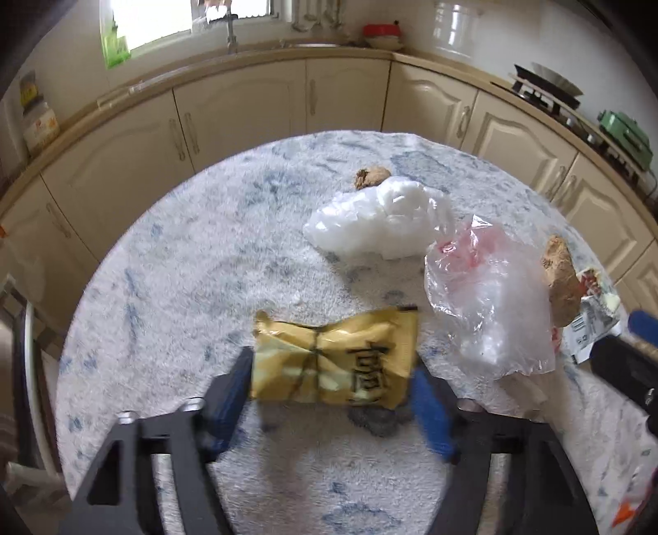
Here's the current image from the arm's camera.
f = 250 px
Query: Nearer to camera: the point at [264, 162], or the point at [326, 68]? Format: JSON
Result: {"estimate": "point at [264, 162]"}
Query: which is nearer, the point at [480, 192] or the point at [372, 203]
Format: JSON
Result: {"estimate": "point at [372, 203]"}
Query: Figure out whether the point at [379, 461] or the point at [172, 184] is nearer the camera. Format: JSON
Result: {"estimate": "point at [379, 461]"}
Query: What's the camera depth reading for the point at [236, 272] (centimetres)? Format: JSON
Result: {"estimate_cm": 15.5}
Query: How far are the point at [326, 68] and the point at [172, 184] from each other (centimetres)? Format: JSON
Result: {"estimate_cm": 61.3}
